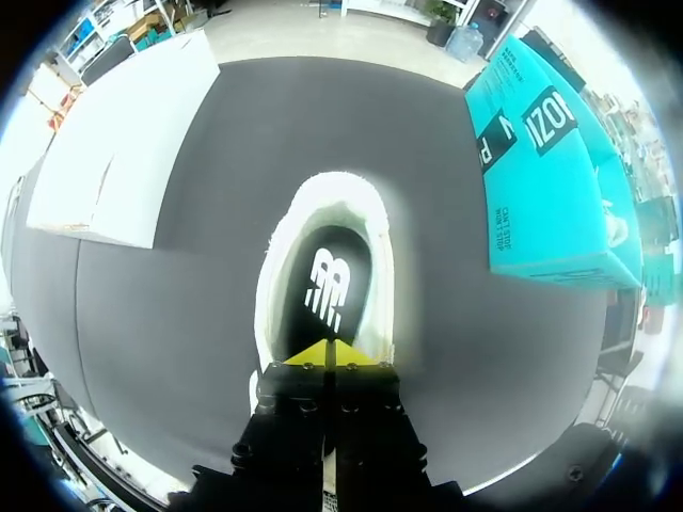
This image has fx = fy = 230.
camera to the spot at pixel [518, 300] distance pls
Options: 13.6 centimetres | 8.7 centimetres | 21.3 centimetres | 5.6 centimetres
21.3 centimetres
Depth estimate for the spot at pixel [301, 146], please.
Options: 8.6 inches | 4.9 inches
8.6 inches
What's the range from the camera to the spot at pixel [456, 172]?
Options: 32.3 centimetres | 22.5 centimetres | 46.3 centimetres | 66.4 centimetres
22.5 centimetres
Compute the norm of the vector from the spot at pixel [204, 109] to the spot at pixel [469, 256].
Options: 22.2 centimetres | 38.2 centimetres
38.2 centimetres
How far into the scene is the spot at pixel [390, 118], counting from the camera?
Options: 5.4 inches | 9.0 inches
9.0 inches
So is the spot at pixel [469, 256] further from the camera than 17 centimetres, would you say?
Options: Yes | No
Yes
